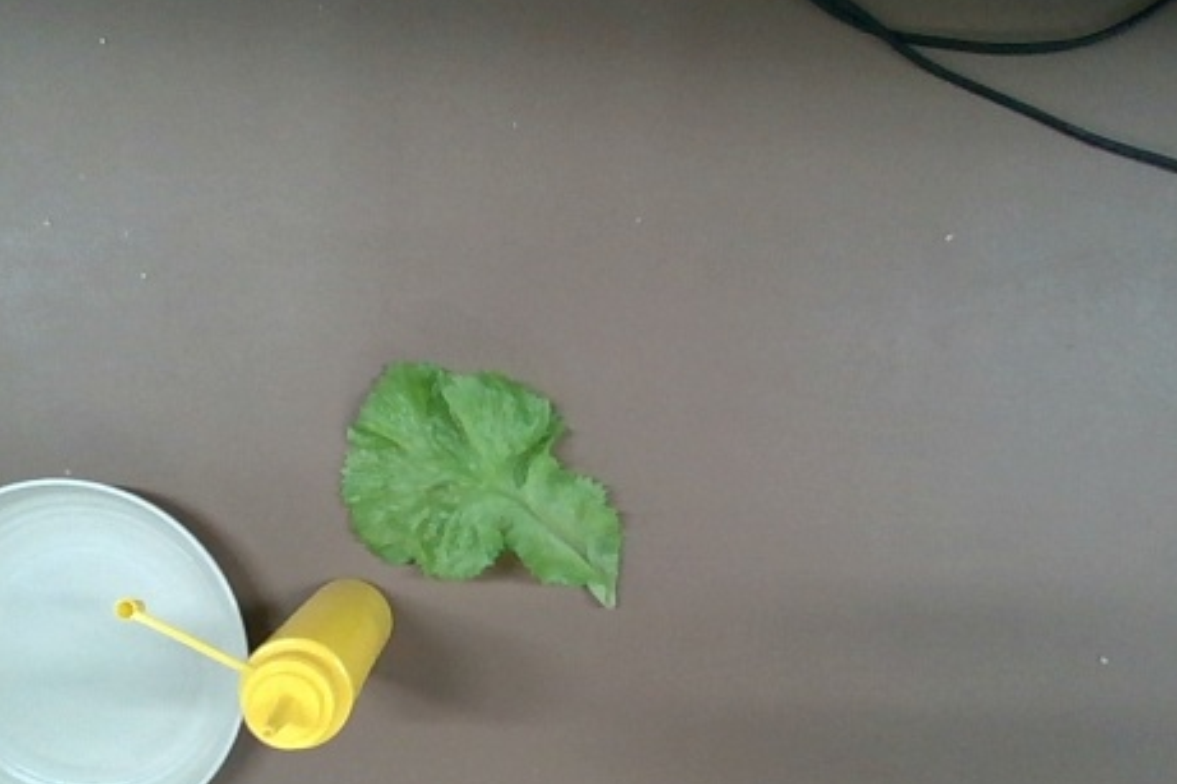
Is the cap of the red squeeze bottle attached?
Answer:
The bottle is yellow, not red.
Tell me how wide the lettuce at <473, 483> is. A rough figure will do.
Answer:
15 cm
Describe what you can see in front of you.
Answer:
I see a brownish surface with a green leaf lying near the middle. At the lower left there is a pale round dish, partly out of view, with a yellow squeeze bottle beside it. Dark cables run across the upper right corner.
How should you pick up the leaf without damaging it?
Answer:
Pinch it lightly near its thick central rib and lift slowly so it doesn't tear.
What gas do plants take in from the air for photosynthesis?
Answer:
Carbon dioxide.
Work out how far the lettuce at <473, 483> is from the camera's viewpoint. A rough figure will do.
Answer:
53 cm
